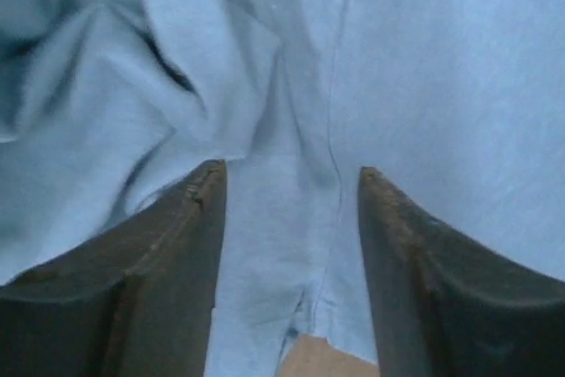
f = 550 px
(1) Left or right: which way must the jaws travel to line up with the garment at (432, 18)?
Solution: right
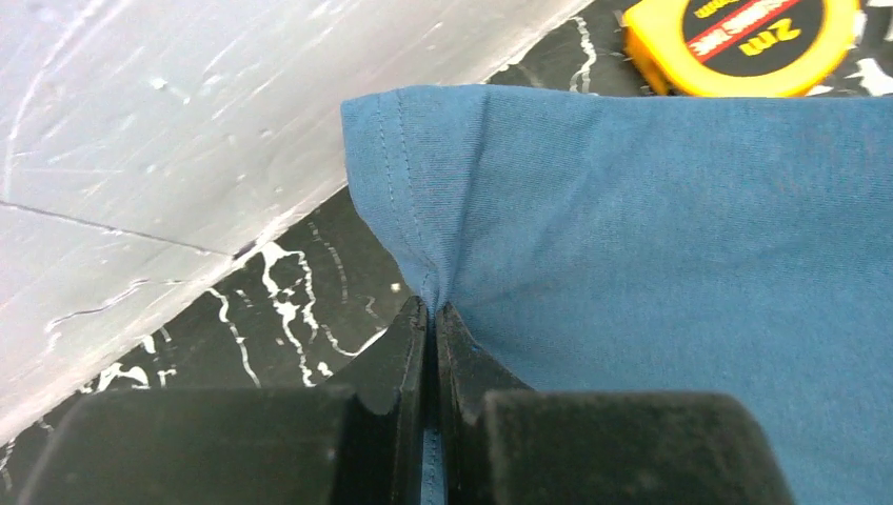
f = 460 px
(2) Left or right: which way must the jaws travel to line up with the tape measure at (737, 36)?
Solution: right
